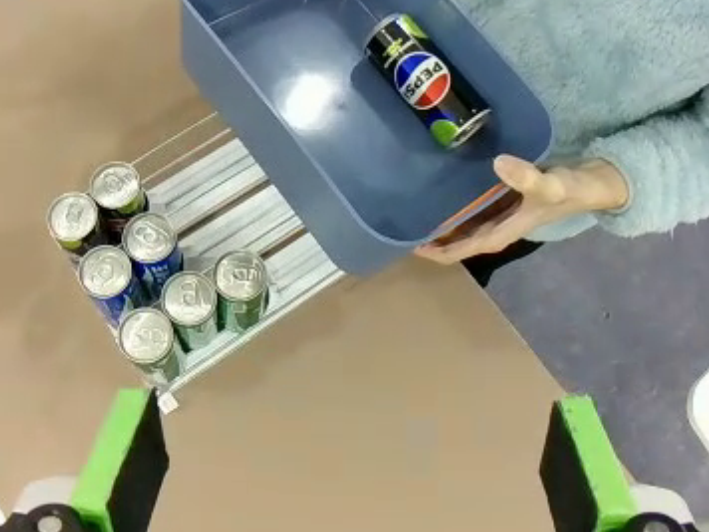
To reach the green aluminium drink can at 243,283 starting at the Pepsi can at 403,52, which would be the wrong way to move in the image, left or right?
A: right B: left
A
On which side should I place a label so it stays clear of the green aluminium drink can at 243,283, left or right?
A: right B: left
A
